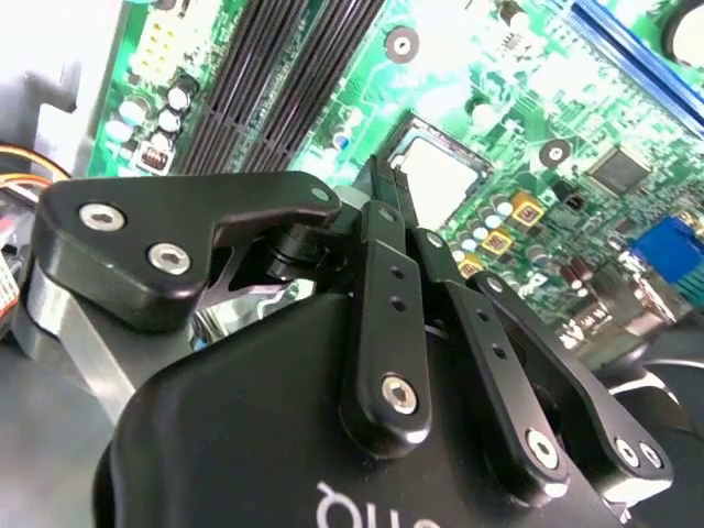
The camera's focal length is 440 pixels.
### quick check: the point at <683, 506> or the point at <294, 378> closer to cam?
The point at <294, 378>.

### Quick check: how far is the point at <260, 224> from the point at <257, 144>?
About 74 millimetres.

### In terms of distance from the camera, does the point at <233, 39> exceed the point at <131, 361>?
Yes.

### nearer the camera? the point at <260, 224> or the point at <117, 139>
The point at <260, 224>.

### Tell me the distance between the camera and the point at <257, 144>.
About 164 millimetres.

